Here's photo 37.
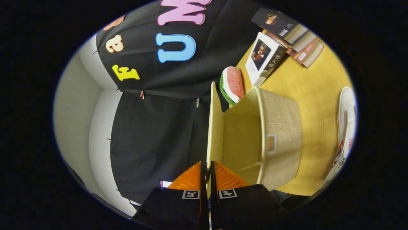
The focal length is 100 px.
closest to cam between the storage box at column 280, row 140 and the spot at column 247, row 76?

The storage box at column 280, row 140.

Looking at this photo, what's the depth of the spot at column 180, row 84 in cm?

102 cm.

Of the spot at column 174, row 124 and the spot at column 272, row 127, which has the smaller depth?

The spot at column 272, row 127.

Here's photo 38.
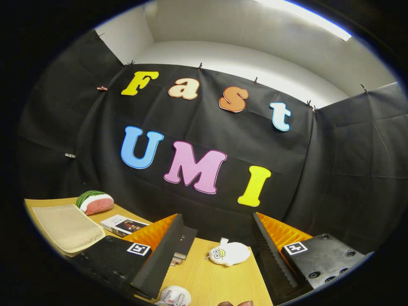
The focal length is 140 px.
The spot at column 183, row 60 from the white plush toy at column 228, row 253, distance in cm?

165 cm.

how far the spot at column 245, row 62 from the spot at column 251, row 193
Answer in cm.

131 cm.

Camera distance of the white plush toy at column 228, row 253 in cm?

44 cm.

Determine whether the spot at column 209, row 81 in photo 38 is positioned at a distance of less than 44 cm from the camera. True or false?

False.

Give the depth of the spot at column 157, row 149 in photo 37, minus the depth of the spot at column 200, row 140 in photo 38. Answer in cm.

15 cm.

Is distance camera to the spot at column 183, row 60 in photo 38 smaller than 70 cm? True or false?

False.

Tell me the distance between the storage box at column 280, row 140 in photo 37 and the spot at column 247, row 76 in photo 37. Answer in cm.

53 cm.

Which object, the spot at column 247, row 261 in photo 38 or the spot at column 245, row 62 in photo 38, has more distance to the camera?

The spot at column 245, row 62 in photo 38.

